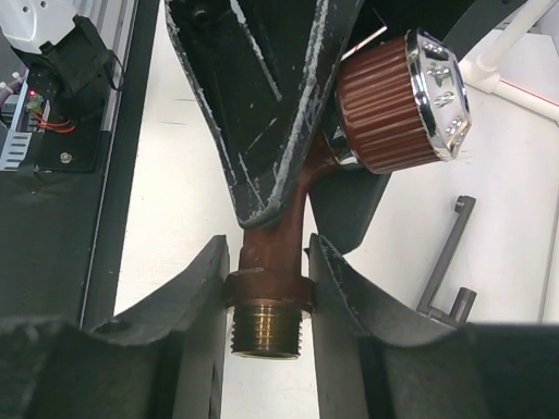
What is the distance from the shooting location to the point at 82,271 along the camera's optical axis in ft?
1.628

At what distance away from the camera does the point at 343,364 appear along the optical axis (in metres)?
0.076

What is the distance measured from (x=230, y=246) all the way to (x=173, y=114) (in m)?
0.211

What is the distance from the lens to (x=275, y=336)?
113 millimetres

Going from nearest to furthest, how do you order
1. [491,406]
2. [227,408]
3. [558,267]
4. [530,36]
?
[491,406], [227,408], [558,267], [530,36]

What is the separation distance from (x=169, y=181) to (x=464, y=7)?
46.5 centimetres

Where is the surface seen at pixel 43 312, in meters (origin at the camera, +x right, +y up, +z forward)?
(-0.265, -0.116, 0.472)

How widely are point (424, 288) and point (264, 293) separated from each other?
0.483 metres

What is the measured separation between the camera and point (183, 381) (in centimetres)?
6.5

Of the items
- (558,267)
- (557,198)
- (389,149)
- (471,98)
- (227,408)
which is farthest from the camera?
(471,98)

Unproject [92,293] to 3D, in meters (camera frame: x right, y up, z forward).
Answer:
(-0.218, -0.097, 0.492)

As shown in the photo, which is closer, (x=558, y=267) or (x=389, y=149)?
(x=389, y=149)

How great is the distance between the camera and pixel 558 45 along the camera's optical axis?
75.2 cm

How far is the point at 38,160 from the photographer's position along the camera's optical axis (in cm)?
53.5

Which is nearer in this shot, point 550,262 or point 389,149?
point 389,149

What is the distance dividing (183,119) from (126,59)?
13.7cm

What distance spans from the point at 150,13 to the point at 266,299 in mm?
682

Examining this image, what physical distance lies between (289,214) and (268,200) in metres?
0.012

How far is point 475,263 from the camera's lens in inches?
22.75

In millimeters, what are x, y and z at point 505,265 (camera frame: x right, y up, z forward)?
(308, -76, 584)

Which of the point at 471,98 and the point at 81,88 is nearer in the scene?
the point at 81,88

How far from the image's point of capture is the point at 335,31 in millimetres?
109

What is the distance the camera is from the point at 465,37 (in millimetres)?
154
